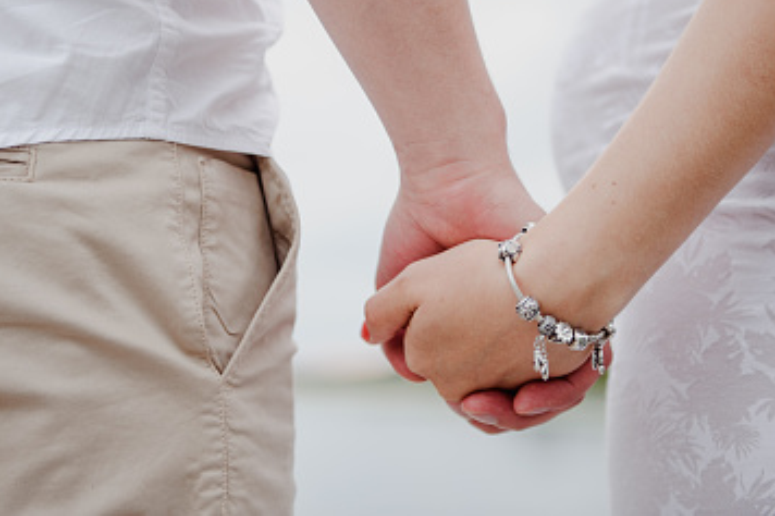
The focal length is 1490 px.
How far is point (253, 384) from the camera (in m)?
0.56
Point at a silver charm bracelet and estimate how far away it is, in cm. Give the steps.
Position in the image: (549, 321)
Edges: (499, 242), (599, 373)
Size in pixels = sqrt((599 - 499)**2 + (373 - 242)**2) = 165 px
Real size ~ 6.3 cm
Depth = focal length * real size / size in pixels = 1490 * 6.3 / 165 = 56.9 cm
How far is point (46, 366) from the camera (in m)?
0.52
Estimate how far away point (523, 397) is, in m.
0.61
